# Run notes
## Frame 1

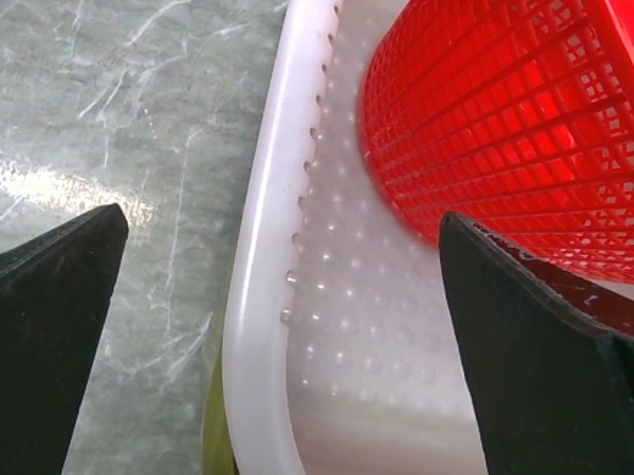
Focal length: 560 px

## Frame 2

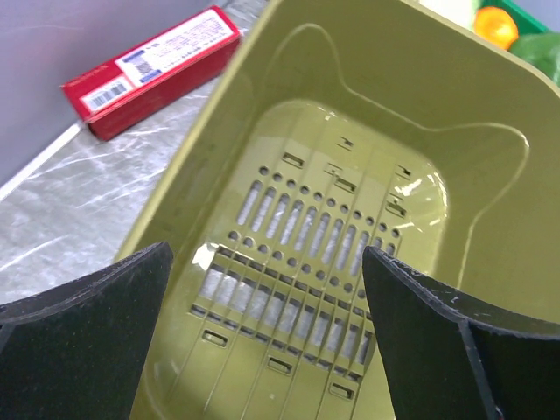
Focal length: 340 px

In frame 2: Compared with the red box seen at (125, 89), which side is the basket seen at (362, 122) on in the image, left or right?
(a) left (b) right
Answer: b
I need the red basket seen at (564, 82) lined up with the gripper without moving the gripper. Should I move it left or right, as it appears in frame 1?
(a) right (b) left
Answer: b
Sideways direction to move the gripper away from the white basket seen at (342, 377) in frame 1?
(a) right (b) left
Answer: b
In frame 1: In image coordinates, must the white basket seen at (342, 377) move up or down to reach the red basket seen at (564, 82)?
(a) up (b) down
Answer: a
